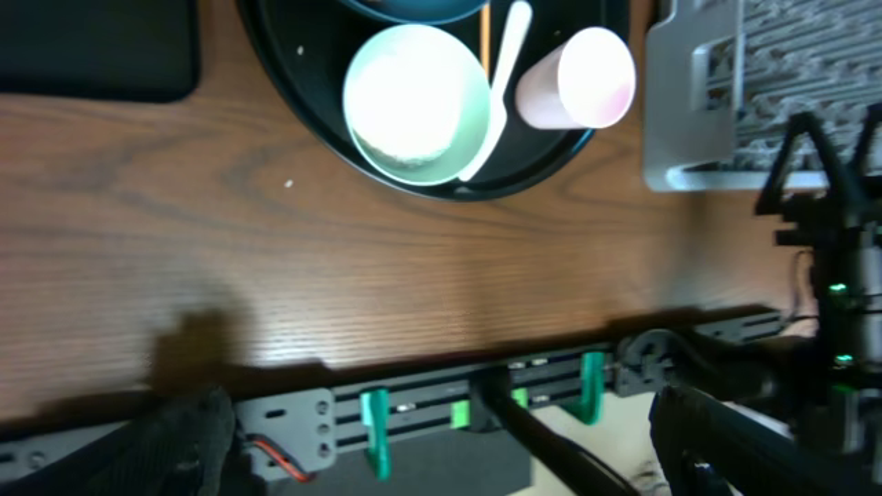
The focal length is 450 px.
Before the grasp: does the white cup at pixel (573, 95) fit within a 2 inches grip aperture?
no

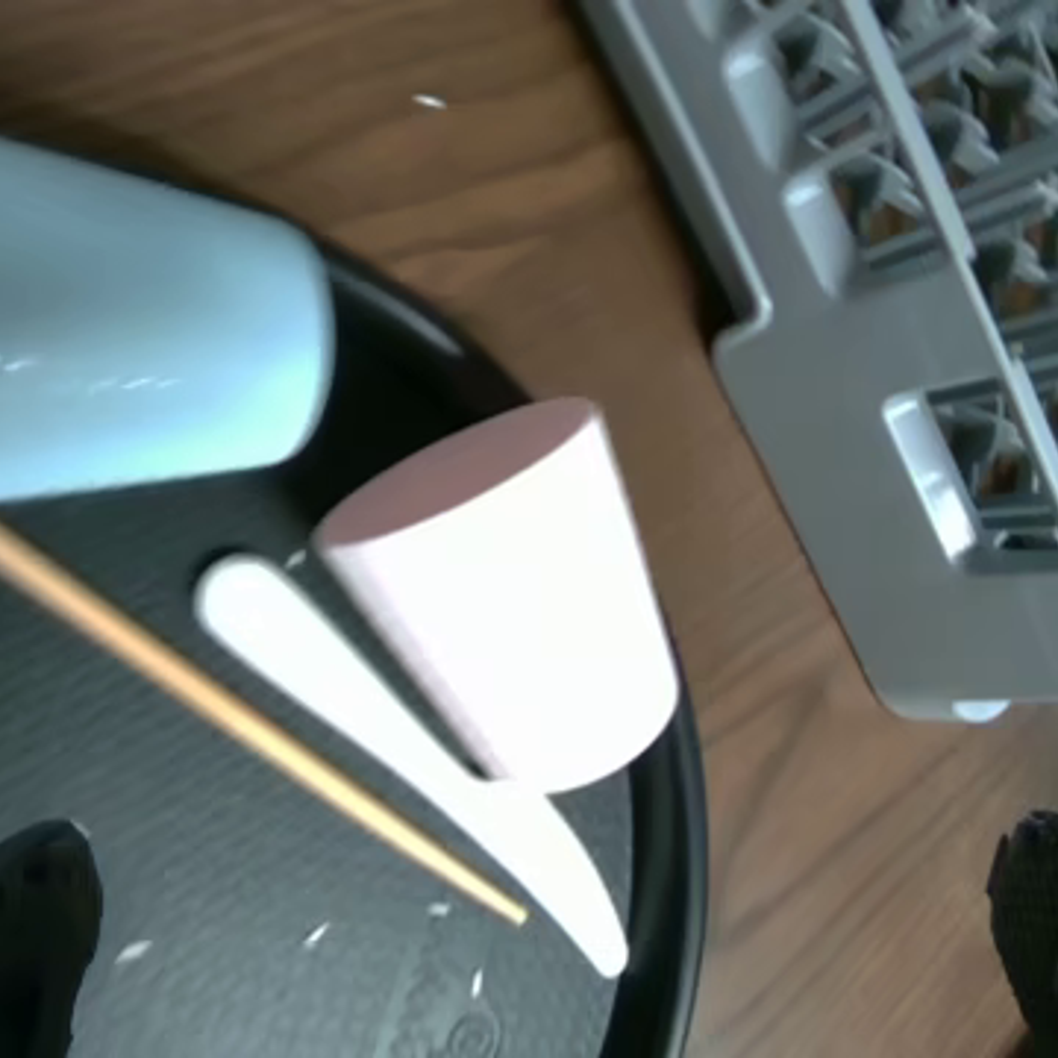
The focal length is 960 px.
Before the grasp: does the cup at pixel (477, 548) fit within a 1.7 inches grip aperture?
no

